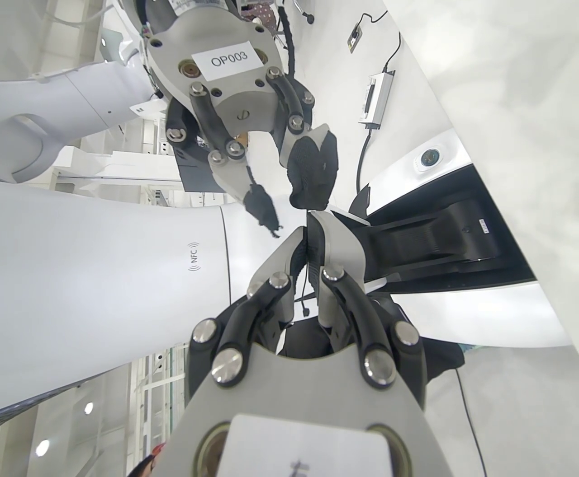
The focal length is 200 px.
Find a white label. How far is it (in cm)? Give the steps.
Pixel: (260, 446)
Edges: (225, 445), (387, 445)
Size in the image = 387 − 225 = 162 px
True size ≈ 3.8 cm
Distance = focal length × true size / size in the image = 200 × 3.8 / 162 = 4.7 cm
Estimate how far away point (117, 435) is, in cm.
362.0
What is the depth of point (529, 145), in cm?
19.0
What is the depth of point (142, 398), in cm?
370.9
